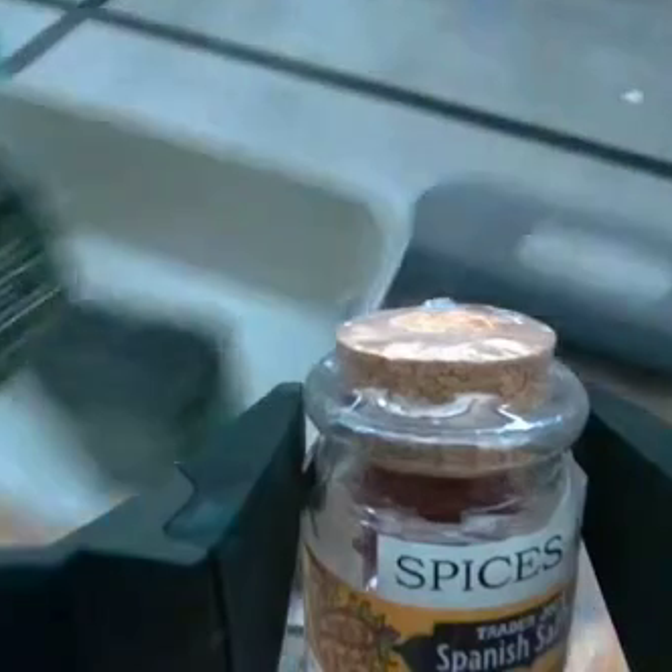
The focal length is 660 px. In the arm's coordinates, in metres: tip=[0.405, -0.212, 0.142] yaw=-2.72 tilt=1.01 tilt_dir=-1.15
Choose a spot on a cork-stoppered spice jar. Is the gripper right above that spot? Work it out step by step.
Cork-stoppered spice jar: pixel (428, 490)
Going straight down, the gripper lands at: (436, 420)
Error right in the picture ≈ -0.003 m
Error up in the picture ≈ -0.019 m
Picture right, in the arm's axes = (cos(yaw), sin(yaw)) = (cos(-2.72), sin(-2.72)) = (-0.912, -0.409)
Picture up, in the arm's axes = (-sin(yaw), cos(yaw)) = (0.409, -0.912)
Move = error right * picture right + error up * picture up = -0.003 * (-0.912, -0.409) + (-0.019) * (0.409, -0.912) = (-0.005, 0.019) m
Target = tip + move = (0.405, -0.212) + (-0.005, 0.019) = (0.400, -0.193) m
Distance to move = sqrt((-0.005)^2 + 0.019^2) = 0.01965 m
Lined up (within 0.02 m)? 0.01965 < 0.02, so yes
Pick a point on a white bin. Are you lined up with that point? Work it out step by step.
White bin: pixel (187, 247)
Going straight down, the gripper lands at: (436, 420)
Error right in the picture ≈ -0.096 m
Error up in the picture ≈ 0.158 m
Picture right, in the arm's axes = (cos(yaw), sin(yaw)) = (cos(-2.72), sin(-2.72)) = (-0.912, -0.409)
Picture up, in the arm's axes = (-sin(yaw), cos(yaw)) = (0.409, -0.912)
Move = error right * picture right + error up * picture up = -0.096 * (-0.912, -0.409) + 0.158 * (0.409, -0.912) = (0.152, -0.105) m
Target = tip + move = (0.405, -0.212) + (0.152, -0.105) = (0.557, -0.317) m
Distance to move = sqrt(0.152^2 + (-0.105)^2) = 0.185 m
Lined up (within 0.02 m)? 0.185 >= 0.02, so no
